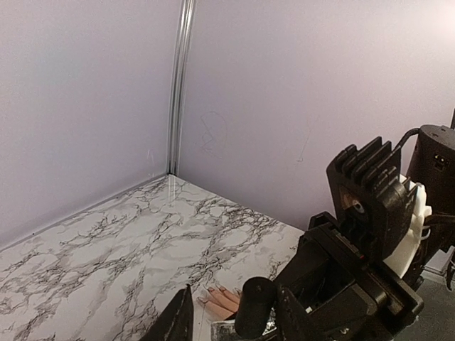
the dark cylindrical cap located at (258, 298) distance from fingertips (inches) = 0.4
